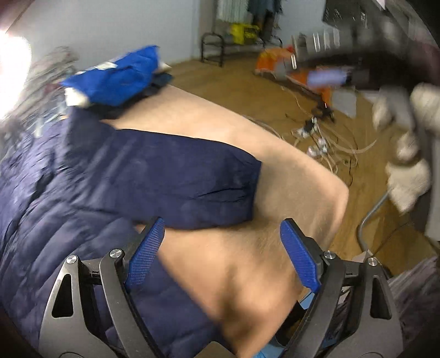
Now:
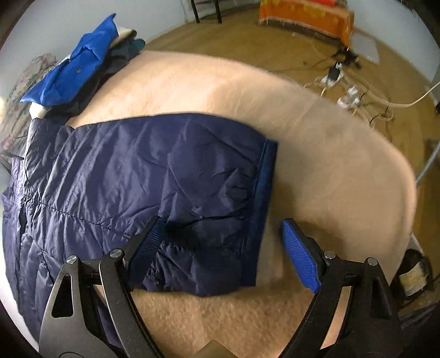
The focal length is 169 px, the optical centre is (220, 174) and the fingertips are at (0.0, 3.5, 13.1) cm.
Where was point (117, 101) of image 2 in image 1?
[159, 120]
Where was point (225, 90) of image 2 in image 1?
[236, 133]
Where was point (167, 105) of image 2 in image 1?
[199, 133]
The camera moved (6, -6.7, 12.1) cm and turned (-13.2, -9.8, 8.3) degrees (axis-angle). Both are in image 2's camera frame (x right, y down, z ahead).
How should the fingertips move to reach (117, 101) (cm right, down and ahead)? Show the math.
Match in image 1: (159, 120)
Lens distortion: too large to triangulate
Depth ≈ 20.7 cm
Right of the camera ≈ -15.8 cm
Down from the camera ≈ -11.2 cm
From the fingertips = (right, down, depth) − fingertips = (-15.8, -11.2, 20.7) − (0.0, 3.5, 13.1) = (-15.8, -14.7, 7.6) cm
Between the fingers? no
